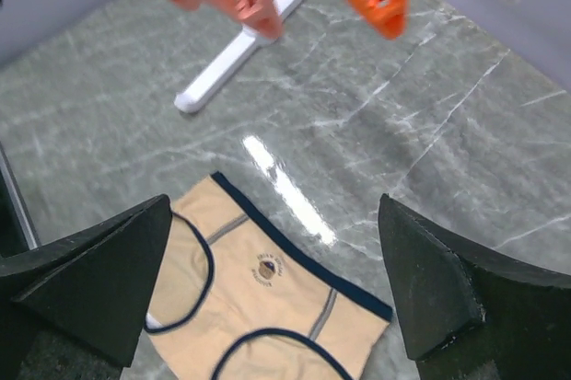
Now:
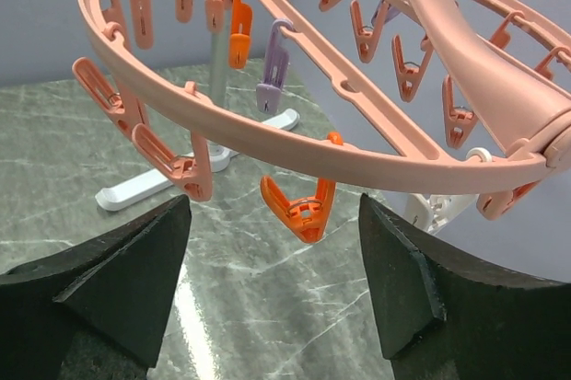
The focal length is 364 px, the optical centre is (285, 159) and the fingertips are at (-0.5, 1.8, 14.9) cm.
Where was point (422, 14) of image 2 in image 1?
out of view
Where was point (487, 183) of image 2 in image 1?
out of view
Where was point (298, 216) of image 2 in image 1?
[376, 9]
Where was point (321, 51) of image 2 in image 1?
out of view
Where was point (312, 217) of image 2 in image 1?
[391, 3]
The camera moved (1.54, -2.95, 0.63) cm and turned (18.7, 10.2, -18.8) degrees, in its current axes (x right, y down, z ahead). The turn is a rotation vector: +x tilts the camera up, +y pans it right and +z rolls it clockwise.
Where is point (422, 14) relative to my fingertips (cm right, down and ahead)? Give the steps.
Same point in image 1: out of view, so can't triangulate
Estimated depth ≈ 18.1 cm
Right of the camera = (x - centre x) · depth / focal length = (422 - 285) · 18.1 / 364 = 6.8 cm
Down from the camera = (y - centre y) · depth / focal length = (14 - 159) · 18.1 / 364 = -7.2 cm
From the fingertips = (right, down, depth) - fingertips = (6.8, -7.2, 18.1) - (-0.5, 1.8, 14.9) = (7.3, -9.0, 3.2) cm
Would closing now pinch that exact spot? no
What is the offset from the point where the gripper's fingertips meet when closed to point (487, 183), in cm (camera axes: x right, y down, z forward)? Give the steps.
Same point in image 1: out of view, so can't triangulate
Estimated depth ≈ 14.4 cm
Right of the camera = (x - centre x) · depth / focal length = (487 - 285) · 14.4 / 364 = 8.0 cm
Down from the camera = (y - centre y) · depth / focal length = (183 - 159) · 14.4 / 364 = 0.9 cm
From the fingertips = (right, down, depth) - fingertips = (8.0, 0.9, 14.4) - (-0.5, 1.8, 14.9) = (8.5, -0.9, -0.5) cm
Would closing now pinch that exact spot? no
